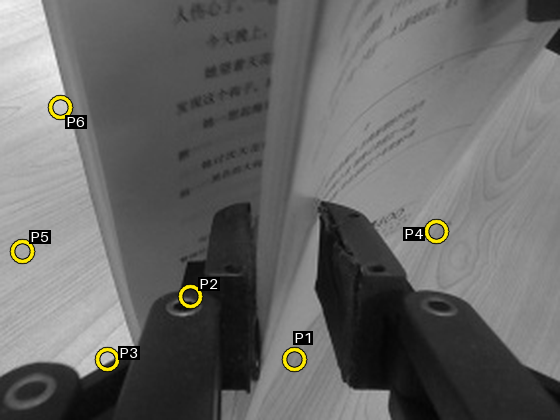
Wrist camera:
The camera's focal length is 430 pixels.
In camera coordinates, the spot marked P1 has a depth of 21.6 centimetres.
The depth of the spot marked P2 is 7.3 centimetres.
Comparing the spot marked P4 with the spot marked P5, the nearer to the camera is the spot marked P5.
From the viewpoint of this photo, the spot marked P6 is 27.7 centimetres away.
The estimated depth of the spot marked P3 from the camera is 19.1 centimetres.
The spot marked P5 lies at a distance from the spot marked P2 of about 18.2 centimetres.
